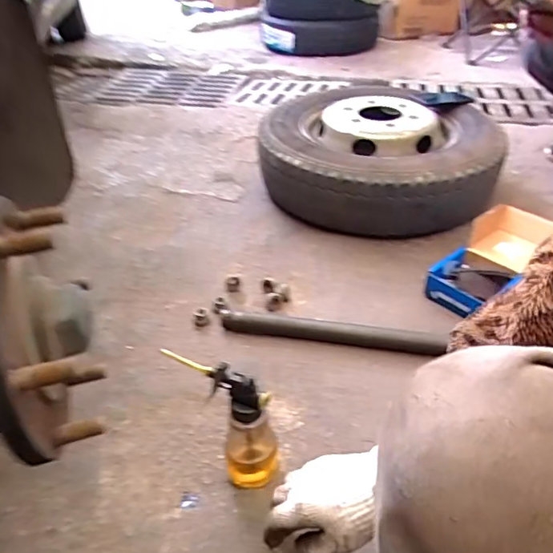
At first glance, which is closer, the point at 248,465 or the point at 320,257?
the point at 248,465

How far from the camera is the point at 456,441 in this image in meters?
0.203

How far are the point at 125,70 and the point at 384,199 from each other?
1587mm

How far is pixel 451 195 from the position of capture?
1028 millimetres

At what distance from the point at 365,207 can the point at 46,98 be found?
66.5 cm

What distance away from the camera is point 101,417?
699 mm

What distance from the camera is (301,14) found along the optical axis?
2.178 metres

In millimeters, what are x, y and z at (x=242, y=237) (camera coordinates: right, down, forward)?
(-78, -89, 1094)

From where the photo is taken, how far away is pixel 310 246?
1.067 m

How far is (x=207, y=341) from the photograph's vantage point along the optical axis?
0.828 metres

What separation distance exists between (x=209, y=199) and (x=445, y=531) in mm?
1094

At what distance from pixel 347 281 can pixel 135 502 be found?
56.7 centimetres

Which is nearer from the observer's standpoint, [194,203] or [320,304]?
[320,304]

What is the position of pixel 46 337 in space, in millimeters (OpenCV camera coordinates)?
(-153, 41, 317)

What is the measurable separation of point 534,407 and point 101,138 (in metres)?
1.564

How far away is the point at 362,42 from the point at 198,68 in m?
0.932

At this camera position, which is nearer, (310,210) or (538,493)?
(538,493)

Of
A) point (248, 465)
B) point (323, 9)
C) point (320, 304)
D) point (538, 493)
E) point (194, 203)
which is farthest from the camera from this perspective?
point (323, 9)

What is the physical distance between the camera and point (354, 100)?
49.39 inches

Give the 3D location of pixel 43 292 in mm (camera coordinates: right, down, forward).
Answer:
(-162, 11, 331)

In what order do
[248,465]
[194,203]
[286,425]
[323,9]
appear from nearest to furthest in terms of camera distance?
[248,465]
[286,425]
[194,203]
[323,9]

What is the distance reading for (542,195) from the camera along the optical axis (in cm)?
126.3

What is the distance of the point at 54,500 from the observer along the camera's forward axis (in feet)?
1.950
